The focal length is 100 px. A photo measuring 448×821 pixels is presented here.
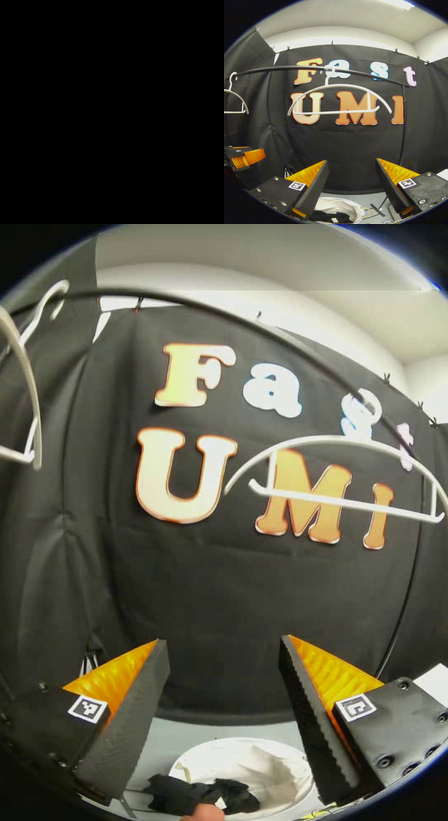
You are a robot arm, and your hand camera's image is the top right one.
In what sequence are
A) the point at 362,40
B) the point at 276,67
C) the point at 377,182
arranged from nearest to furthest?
1. the point at 276,67
2. the point at 377,182
3. the point at 362,40

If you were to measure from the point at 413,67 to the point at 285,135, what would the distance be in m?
1.691

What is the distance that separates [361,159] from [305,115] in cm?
68.9

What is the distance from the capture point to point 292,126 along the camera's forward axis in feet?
2.833

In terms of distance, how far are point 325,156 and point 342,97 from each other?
0.620m

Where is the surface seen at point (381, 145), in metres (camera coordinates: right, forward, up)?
(0.418, 0.809, -0.364)

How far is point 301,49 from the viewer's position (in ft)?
2.952

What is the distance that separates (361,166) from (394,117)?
2.072ft

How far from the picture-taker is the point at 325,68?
0.342m

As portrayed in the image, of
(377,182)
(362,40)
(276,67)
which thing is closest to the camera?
(276,67)

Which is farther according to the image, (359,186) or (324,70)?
(359,186)

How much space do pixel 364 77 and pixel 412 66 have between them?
698 mm

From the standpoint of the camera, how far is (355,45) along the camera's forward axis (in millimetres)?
863

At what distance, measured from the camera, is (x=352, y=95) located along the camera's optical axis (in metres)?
0.841

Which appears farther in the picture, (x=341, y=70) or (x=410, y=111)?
(x=410, y=111)

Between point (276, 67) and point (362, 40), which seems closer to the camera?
point (276, 67)

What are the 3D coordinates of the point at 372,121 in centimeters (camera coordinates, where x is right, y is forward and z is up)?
(31.9, 81.9, -9.4)

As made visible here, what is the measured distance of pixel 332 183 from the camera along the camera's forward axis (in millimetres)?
826

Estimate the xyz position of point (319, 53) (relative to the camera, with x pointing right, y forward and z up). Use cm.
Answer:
(-19.9, 88.4, 69.4)

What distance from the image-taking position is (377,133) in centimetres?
81.5

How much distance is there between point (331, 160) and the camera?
0.830 metres

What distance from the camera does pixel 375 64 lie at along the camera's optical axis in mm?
836

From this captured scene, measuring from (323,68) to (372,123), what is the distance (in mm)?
673
